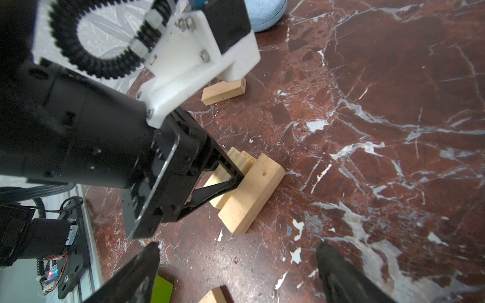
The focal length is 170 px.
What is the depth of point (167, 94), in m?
0.102
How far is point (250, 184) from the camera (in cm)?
16.8
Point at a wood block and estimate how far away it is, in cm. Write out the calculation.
Location: (245, 204)
Opposite edges: (227, 228), (274, 161)
Apparent size = sqrt((274 - 227)^2 + (228 - 161)^2) = 82 px
Real size: about 7.4 cm
Distance = focal length * real size / apparent size = 170 * 7.4 / 82 = 15.3 cm
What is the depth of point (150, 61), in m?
0.100
